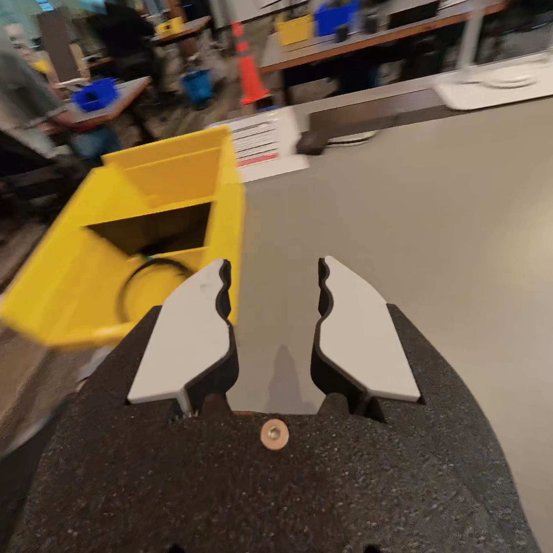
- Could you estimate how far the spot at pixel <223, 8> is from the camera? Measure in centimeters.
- 423.2 cm from the camera.
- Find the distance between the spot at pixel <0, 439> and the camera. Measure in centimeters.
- 117.0 cm from the camera.
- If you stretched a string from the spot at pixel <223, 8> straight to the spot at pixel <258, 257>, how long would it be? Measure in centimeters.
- Somewhere around 630.5 cm.
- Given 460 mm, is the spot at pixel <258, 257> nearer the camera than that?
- Yes.
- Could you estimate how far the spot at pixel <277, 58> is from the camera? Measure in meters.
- The camera is 1.378 m from the spot at pixel <277, 58>.
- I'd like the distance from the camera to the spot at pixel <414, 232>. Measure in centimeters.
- I'd say 29.2 cm.
